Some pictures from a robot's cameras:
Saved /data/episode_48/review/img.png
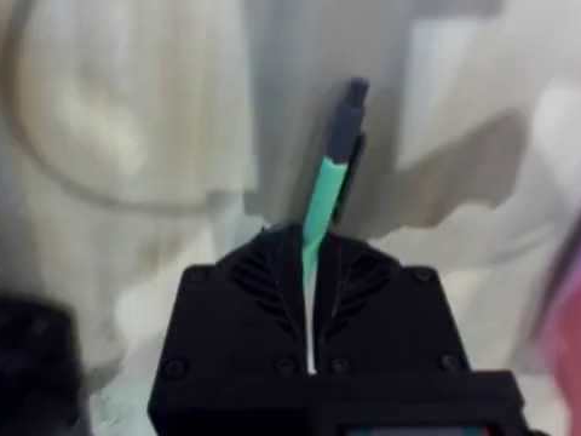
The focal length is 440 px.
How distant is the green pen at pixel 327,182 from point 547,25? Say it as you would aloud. Ten centimetres.
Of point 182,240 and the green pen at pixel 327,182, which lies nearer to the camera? The green pen at pixel 327,182.
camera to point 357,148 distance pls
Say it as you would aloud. Seventeen centimetres.
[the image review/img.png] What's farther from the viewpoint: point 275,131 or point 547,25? Point 275,131.
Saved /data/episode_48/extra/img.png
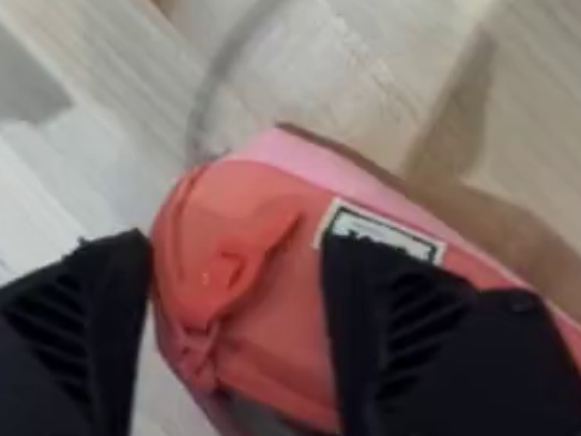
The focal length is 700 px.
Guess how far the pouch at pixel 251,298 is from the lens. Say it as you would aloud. Twenty-one centimetres.
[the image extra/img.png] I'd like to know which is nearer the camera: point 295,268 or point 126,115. Point 295,268.
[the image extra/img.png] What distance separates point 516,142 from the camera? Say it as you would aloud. Twenty-three centimetres.
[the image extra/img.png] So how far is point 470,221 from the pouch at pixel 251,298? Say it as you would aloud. Nine centimetres.
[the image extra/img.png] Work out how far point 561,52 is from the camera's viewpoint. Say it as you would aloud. Twenty-two centimetres.
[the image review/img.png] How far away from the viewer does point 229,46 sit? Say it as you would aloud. Sixteen centimetres.
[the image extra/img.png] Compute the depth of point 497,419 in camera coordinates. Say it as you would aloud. Twelve centimetres.
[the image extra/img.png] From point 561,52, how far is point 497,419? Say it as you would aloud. Fourteen centimetres.
